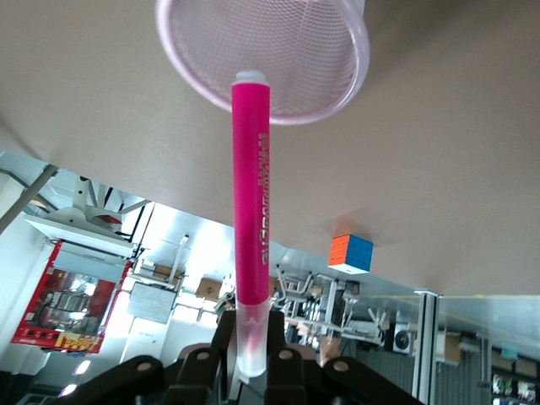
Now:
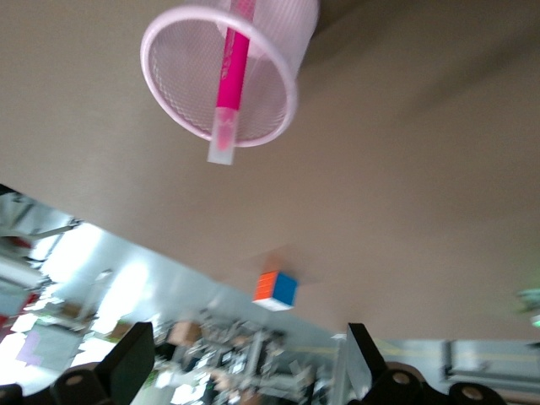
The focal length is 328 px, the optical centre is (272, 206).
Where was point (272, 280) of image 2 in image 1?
[345, 244]
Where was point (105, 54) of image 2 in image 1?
[135, 33]
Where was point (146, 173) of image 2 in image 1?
[202, 152]
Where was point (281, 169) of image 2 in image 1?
[347, 131]
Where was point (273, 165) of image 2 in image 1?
[338, 129]
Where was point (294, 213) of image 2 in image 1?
[366, 177]
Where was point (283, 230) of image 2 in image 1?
[354, 195]
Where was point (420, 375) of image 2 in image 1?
on the gripper
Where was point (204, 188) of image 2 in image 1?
hidden
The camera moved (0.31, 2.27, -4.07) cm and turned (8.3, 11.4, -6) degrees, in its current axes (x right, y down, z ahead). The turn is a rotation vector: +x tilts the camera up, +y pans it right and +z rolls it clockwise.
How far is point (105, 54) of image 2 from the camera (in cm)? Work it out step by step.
Match in image 1: (135, 33)
Lens distortion: small
With the camera's turn undone = (135, 33) rotated by (-8.3, -11.4, 6) degrees = (82, 59)
Disparity in x = 82 - 105 = -23 px
Pixels from centre = 82 - 272 = -190 px
Depth = (focal length · move right - pixels from centre · move ahead) / disparity = (328 · 0.31 - (-190) · (-4.07)) / (-23) = (101.68 - 773.3) / (-23) = -671.62 / (-23) = 29.2 cm
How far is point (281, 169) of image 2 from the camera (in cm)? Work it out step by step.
Match in image 1: (347, 131)
Lens distortion: small
With the camera's turn undone = (347, 131) rotated by (-8.3, -11.4, 6) degrees = (284, 186)
Disparity in y = 186 - 169 = 17 px
Pixels from centre = 186 - 206 = -20 px
Depth = (focal length · move down - pixels from centre · move ahead) / disparity = (328 · 2.27 - (-20) · (-4.07)) / 17 = (744.56 - 81.4) / 17 = 663.16 / 17 = 39.0 cm
